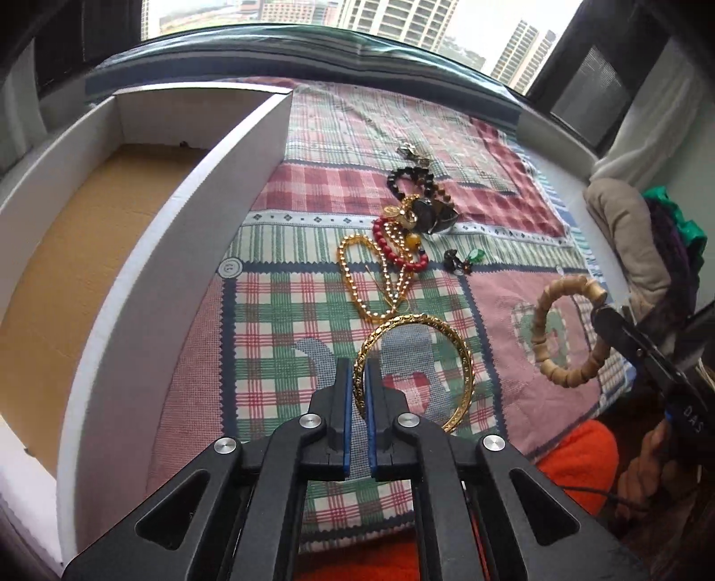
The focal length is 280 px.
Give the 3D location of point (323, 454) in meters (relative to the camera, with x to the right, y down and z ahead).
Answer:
(-0.010, 0.048, 0.073)

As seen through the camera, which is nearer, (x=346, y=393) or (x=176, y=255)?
(x=346, y=393)

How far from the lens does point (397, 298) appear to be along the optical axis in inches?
10.29

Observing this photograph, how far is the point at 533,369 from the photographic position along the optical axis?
267mm

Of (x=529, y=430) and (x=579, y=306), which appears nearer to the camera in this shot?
(x=529, y=430)

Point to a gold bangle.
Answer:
(453, 338)

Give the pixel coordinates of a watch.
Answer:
(429, 217)

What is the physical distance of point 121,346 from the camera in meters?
0.107

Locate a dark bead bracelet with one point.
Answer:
[413,175]

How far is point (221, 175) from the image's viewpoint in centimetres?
18.0

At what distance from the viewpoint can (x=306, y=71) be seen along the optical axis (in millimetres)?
450

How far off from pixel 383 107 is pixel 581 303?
1.789 feet

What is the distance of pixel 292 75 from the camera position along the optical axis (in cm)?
44.9

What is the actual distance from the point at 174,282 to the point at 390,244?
21.8cm

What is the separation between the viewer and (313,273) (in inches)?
10.19

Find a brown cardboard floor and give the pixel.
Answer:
[67, 250]

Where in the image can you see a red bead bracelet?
(390, 252)

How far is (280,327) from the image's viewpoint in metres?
0.227

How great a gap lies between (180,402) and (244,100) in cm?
31.9

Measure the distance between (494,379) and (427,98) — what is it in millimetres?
654

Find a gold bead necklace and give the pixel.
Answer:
(353, 277)

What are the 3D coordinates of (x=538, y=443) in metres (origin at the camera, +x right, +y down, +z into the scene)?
(0.203, 0.163, 0.223)

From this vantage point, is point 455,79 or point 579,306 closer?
point 579,306
